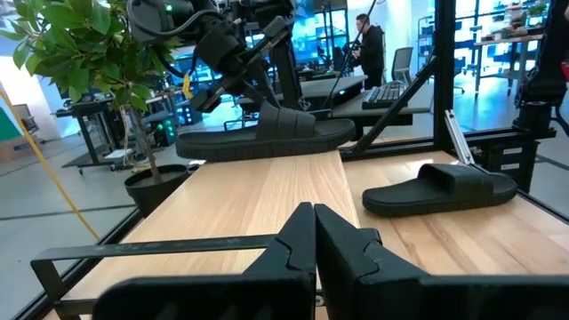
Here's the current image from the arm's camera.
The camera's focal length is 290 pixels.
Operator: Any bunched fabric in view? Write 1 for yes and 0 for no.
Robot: 0
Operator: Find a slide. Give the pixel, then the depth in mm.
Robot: <268, 139>, 409 mm
